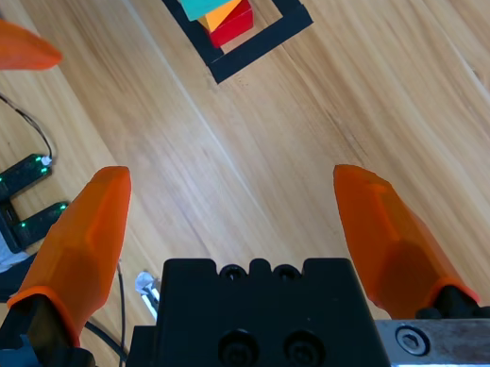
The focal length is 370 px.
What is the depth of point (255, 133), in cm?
33.4
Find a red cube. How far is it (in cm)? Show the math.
Position in the image: (238, 23)
Endpoints: (212, 42), (251, 9)
Size in pixels = √((251 - 212)² + (42 - 9)²) = 51 px
True size ≈ 4.4 cm
Depth = focal length × true size / size in pixels = 370 × 4.4 / 51 = 31.9 cm
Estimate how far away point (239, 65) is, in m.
0.337
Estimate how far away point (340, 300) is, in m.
0.073
